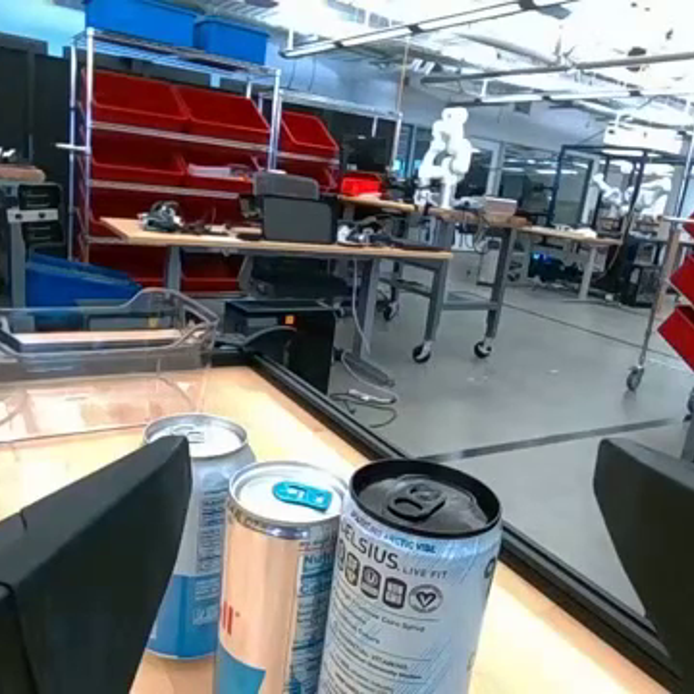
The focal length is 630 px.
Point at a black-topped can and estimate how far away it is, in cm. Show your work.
Location: (419, 519)
Edge pixels: (338, 572), (489, 592)
Apparent size = sqrt((489 - 338)**2 + (592 - 572)**2) = 152 px
Actual size ~ 5.3 cm
Distance from the camera = focal length * actual size / apparent size = 630 * 5.3 / 152 = 22.0 cm
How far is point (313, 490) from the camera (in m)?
0.264
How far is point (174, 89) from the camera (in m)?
4.053
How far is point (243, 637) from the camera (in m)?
0.265
